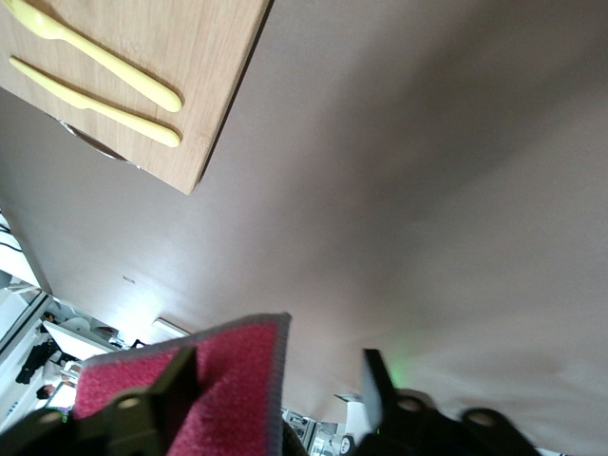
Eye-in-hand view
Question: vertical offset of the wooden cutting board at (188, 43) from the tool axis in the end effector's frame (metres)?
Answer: Shift 0.182 metres up.

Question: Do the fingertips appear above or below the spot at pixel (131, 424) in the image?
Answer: In the image, the fingertips are above the spot at pixel (131, 424).

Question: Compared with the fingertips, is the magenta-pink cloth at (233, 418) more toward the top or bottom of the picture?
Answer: The magenta-pink cloth at (233, 418) is nearer the bottom of the picture than the fingertips.

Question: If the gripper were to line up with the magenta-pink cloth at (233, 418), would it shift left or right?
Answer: For the magenta-pink cloth at (233, 418), it's left.

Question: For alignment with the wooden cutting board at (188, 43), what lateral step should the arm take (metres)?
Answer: It's 0.074 metres left.

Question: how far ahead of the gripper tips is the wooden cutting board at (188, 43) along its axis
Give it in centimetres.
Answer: 12.4 centimetres in the pointing direction.

